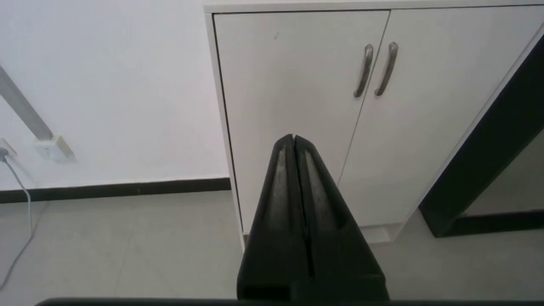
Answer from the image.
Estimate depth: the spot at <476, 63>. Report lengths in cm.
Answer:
47 cm
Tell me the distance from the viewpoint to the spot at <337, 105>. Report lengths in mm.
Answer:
505 mm
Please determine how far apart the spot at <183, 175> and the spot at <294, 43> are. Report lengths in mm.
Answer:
760 mm
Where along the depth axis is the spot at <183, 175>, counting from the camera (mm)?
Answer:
1035 mm
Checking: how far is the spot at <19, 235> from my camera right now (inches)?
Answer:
39 in
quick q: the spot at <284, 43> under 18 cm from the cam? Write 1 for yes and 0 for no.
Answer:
0
